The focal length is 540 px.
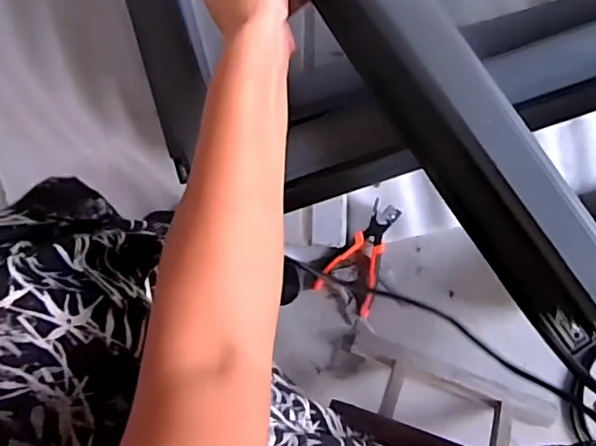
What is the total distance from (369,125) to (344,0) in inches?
4.61

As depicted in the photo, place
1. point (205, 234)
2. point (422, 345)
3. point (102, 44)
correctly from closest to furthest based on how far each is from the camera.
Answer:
1. point (205, 234)
2. point (102, 44)
3. point (422, 345)

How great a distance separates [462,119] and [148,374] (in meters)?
0.25

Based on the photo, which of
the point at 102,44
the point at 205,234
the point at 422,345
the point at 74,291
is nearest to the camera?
the point at 205,234

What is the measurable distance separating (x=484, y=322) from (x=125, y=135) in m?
0.59

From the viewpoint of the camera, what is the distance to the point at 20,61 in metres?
0.83

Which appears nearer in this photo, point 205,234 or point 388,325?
point 205,234

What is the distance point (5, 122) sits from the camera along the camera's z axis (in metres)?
0.90

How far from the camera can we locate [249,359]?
335 mm

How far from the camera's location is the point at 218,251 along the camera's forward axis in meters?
0.34

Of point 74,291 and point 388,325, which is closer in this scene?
point 74,291

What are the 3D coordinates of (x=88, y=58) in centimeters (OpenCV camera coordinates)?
(-27.8, -21.9, 78.5)

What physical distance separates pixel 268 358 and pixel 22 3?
69.8 centimetres

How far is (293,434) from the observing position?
42.7cm

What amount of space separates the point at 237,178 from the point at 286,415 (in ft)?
0.69

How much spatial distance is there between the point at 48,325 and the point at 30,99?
58.9cm

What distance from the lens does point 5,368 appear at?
357mm

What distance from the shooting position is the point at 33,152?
0.89 m

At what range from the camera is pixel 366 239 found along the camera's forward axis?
2.573ft

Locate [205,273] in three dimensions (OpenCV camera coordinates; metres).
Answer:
(-0.055, 0.032, 0.338)

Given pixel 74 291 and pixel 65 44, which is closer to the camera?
pixel 74 291

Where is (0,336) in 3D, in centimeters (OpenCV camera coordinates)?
(-18.2, 7.1, 35.7)

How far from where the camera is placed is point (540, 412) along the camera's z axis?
76.9 centimetres
